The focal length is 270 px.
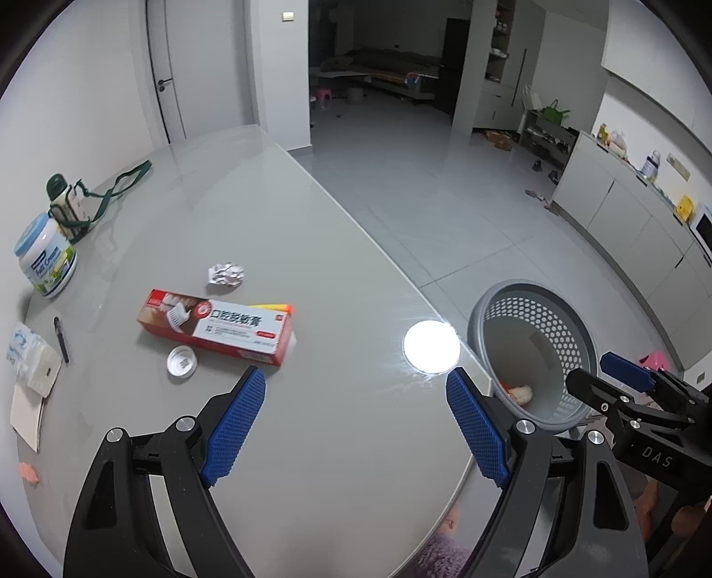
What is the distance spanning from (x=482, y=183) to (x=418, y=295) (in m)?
2.185

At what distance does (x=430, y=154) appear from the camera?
2.321 m

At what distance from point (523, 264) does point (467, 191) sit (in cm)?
80.3

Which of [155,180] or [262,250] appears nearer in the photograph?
[262,250]

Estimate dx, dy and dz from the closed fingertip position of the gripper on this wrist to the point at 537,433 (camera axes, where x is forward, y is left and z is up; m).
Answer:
(-0.066, -0.057, -0.008)

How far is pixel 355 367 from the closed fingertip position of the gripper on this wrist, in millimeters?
170

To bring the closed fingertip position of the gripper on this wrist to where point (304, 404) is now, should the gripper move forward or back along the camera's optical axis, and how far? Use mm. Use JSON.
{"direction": "forward", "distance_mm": 136}

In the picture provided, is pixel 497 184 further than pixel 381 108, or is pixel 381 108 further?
pixel 381 108

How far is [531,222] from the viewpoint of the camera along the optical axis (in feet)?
5.751

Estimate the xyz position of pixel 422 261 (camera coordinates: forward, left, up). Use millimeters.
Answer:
(1419, -349, 193)

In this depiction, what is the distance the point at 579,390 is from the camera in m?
0.123

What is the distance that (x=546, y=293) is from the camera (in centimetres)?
40.7

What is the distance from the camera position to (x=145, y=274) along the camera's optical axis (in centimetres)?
36.1

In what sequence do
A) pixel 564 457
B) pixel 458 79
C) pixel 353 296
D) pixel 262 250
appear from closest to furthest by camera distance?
pixel 564 457 < pixel 353 296 < pixel 262 250 < pixel 458 79

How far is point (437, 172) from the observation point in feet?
6.809

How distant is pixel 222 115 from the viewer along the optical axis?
5.690ft

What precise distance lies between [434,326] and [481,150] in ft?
10.199

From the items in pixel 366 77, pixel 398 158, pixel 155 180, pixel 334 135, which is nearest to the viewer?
pixel 155 180

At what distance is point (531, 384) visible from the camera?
47.7 centimetres

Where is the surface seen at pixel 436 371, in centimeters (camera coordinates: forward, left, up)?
(29.4, -9.1, -8.5)

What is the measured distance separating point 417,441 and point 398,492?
0.188ft

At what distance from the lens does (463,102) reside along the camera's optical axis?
259.9 centimetres

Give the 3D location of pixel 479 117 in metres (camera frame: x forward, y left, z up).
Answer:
(2.641, -1.545, 2.276)

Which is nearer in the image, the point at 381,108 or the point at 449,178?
the point at 449,178

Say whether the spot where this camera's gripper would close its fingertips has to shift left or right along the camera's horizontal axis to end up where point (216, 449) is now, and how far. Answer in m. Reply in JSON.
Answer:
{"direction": "left", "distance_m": 0.042}

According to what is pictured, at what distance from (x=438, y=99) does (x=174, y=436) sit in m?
4.827

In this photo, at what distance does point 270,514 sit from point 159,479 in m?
0.136
